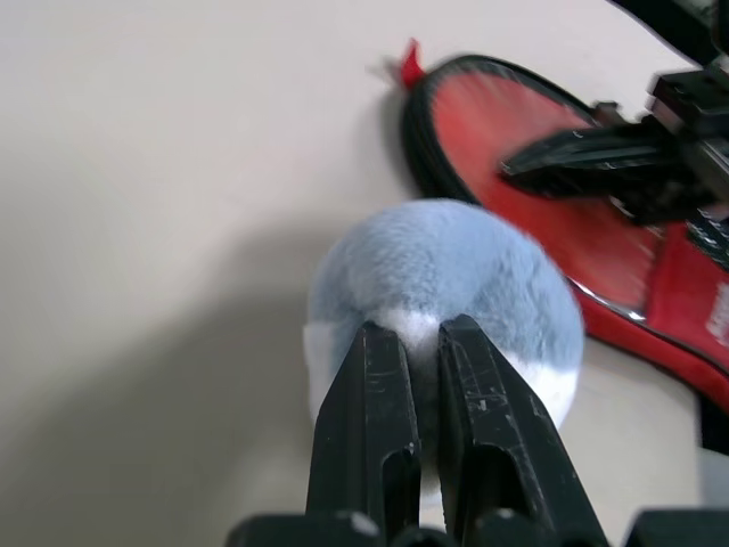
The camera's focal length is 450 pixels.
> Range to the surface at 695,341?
19.5 cm.
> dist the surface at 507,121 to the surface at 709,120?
8.9 cm.
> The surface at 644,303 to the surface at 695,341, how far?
2.7 cm.
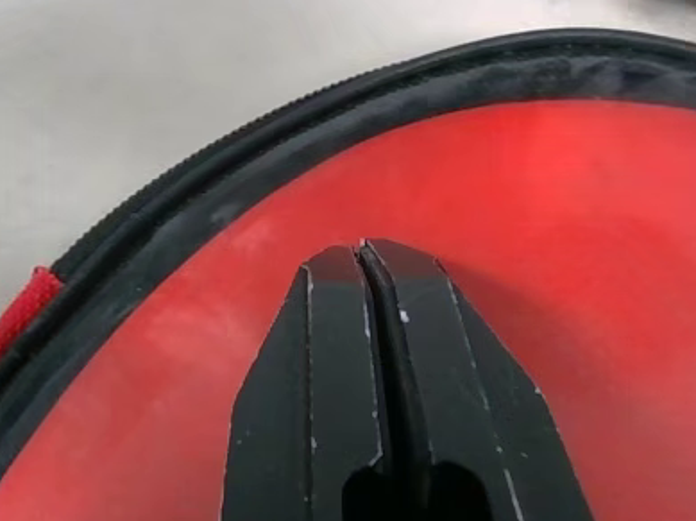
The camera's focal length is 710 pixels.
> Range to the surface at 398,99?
12.1 cm.
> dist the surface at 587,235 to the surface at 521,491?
6.2 cm.
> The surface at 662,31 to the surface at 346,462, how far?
13.6 cm.
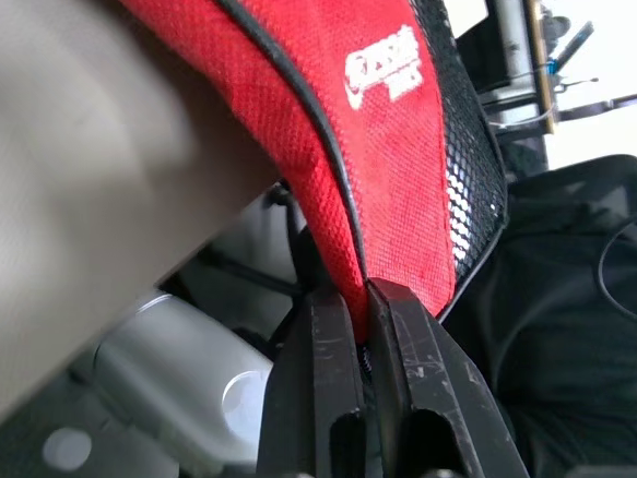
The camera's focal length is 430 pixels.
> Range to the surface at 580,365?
54.2 cm.
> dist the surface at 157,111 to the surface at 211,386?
26.7 cm.
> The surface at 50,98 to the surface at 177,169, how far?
2.8 cm.
